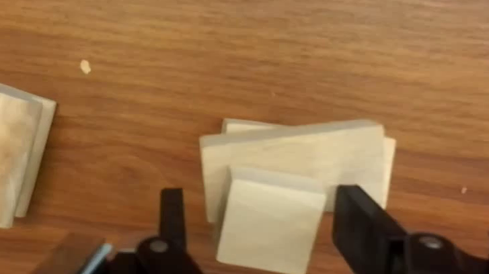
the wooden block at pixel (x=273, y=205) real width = 35 mm
